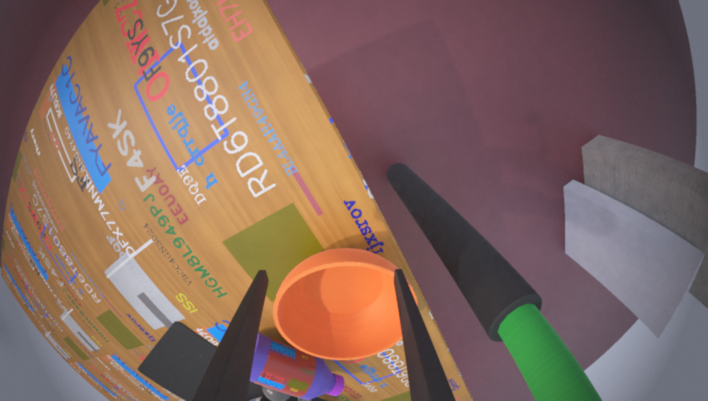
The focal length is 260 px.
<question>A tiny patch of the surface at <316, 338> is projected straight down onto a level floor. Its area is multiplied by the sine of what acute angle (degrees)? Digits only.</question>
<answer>16</answer>
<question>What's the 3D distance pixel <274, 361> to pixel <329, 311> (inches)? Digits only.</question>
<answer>3.3</answer>
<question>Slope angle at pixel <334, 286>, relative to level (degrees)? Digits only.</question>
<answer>0</answer>
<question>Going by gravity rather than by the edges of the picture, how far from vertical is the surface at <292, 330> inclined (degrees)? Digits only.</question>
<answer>8</answer>
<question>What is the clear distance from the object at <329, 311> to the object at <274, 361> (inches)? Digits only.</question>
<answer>1.8</answer>
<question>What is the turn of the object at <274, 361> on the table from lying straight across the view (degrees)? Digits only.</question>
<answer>36</answer>
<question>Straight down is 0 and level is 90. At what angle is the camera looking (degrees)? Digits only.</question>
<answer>21</answer>
